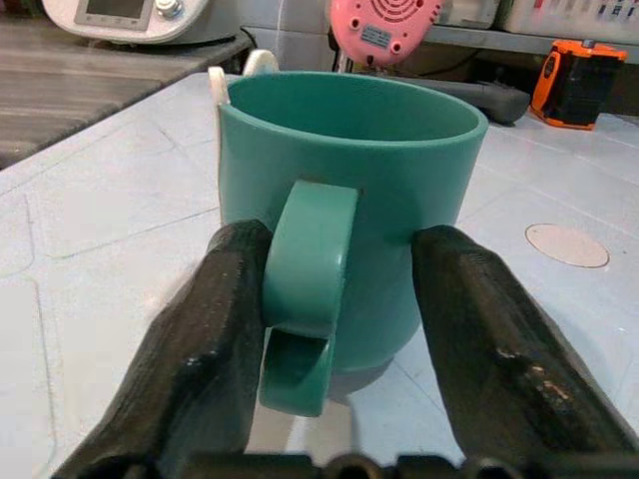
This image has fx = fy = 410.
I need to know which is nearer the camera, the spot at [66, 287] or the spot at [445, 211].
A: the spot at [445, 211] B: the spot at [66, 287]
A
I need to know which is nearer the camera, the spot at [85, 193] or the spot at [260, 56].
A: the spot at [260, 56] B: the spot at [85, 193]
A
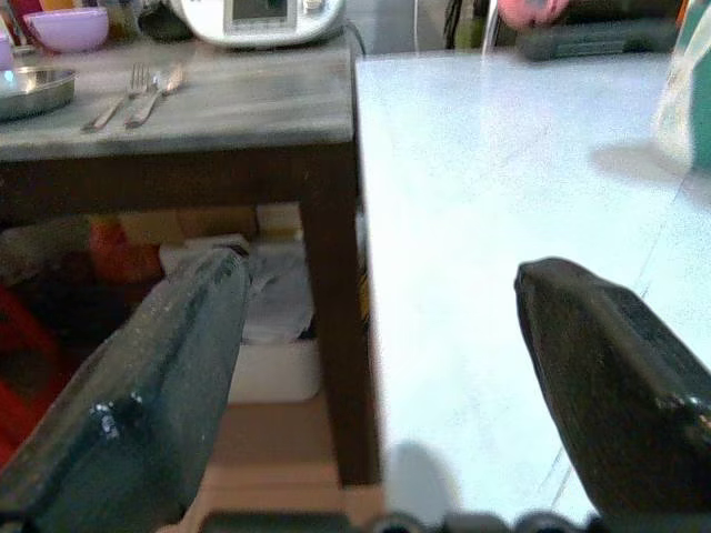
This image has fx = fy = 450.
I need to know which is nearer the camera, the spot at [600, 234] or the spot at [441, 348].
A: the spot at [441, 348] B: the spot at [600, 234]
A
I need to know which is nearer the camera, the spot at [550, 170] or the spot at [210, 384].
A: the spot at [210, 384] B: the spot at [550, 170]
A
